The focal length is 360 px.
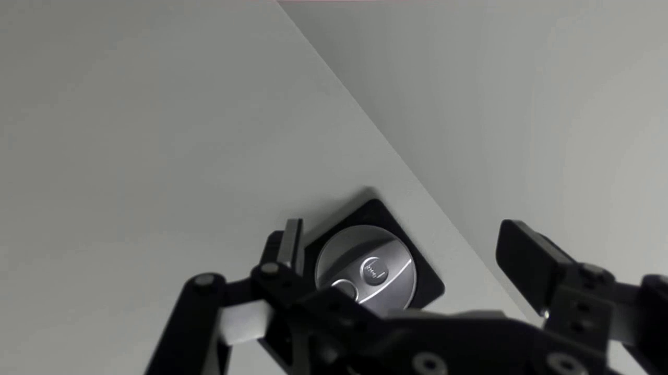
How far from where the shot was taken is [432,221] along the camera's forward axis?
0.975 ft

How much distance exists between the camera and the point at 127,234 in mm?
285

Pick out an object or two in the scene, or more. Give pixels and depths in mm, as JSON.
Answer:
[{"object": "round silver turn handle", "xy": [386, 291], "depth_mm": 265}]

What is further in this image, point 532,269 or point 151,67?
point 151,67

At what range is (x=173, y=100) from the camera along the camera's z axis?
0.289 meters

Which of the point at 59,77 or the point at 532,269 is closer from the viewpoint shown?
the point at 532,269

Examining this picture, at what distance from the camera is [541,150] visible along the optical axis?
34.7 centimetres

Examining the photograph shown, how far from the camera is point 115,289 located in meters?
0.284

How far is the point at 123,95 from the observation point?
0.930 ft

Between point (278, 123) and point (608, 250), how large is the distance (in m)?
0.340

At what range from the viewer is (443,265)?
0.980 ft

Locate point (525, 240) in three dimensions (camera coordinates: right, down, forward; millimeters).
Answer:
(75, 21, 136)

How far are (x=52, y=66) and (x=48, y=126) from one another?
4.7 cm

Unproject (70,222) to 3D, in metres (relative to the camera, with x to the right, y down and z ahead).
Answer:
(-0.202, 0.028, 0.281)

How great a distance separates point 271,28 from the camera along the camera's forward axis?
0.294 meters

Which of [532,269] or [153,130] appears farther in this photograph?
[153,130]

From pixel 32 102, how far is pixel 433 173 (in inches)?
14.50

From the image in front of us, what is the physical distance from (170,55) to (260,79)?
0.237 ft
